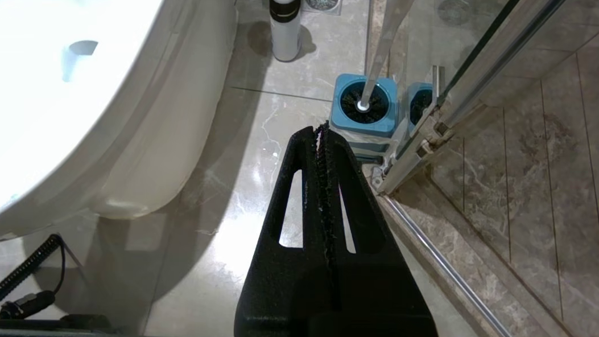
Q1. So how far away from us is the spot at (182, 61) in this picture, in centimeters?
A1. 49.9

Q2. What is the depth value of the spot at (556, 174), in centimeters?
A2. 70.4

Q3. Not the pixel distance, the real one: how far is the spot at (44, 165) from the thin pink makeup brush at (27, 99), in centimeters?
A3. thin pink makeup brush not visible

Q4. please estimate depth for the white bottle
In centimeters, please.
A4. 66.6

